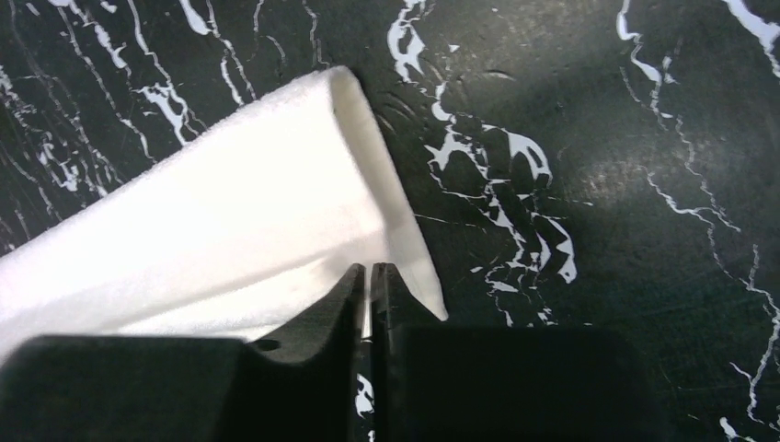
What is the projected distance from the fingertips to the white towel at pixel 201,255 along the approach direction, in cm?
7.5 cm along the approach axis.
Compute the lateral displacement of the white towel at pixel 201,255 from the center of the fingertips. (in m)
0.117 m left, more or less.
